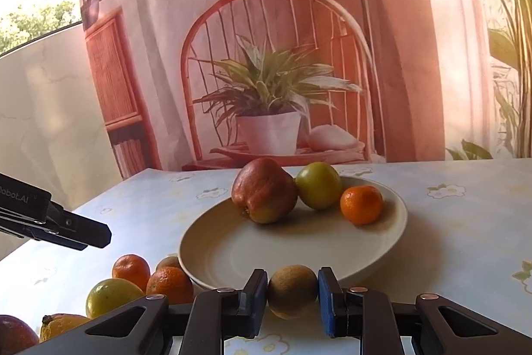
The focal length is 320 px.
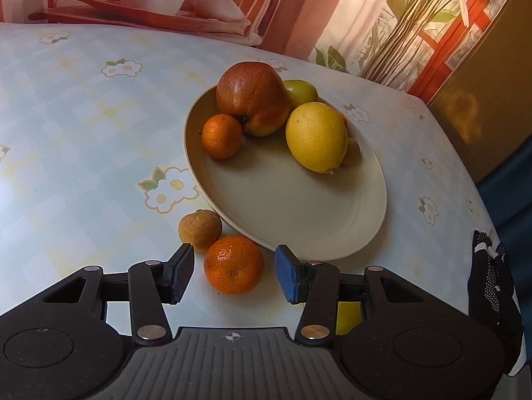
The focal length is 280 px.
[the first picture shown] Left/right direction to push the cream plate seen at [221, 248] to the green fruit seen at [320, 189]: right.
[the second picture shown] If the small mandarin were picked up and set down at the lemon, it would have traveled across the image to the right.
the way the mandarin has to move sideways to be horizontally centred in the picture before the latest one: left.
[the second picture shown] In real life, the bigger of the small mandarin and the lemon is the lemon.
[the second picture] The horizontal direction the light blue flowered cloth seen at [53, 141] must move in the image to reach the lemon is right.
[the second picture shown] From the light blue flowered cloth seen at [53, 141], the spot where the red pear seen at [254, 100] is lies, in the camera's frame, 171 millimetres right, 31 millimetres up and 18 millimetres forward.
